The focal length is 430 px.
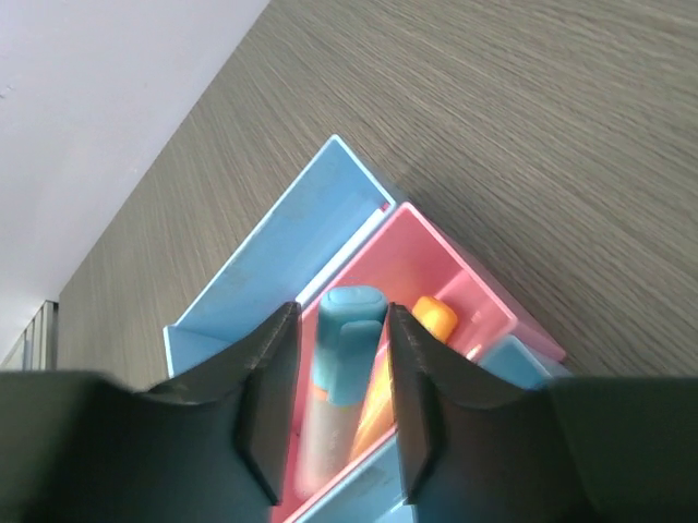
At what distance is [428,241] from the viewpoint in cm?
20.5

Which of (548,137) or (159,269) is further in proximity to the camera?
(159,269)

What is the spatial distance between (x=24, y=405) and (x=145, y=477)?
1.7 cm

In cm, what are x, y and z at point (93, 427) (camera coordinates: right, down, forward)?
(-2.2, 1.4, 3.6)

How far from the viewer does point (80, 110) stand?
0.523 meters

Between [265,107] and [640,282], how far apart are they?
0.370m

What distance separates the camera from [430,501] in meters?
0.077

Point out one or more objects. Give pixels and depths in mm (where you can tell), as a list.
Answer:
- yellow marker (435, 316): 214 mm
- pale blue stick (344, 343): 138 mm
- pink bin (458, 263)

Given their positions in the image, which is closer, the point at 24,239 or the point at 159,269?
the point at 159,269

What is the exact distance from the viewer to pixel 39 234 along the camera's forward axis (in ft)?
1.989

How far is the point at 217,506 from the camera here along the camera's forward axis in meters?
0.067

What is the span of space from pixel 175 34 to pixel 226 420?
57.3 cm

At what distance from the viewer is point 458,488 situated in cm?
6.1

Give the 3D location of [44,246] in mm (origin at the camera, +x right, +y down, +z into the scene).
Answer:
(-449, -21, 620)

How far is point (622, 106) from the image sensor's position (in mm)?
211

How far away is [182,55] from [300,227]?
0.398 meters

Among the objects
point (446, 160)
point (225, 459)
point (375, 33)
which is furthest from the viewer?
point (375, 33)

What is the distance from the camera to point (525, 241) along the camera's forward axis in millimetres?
220
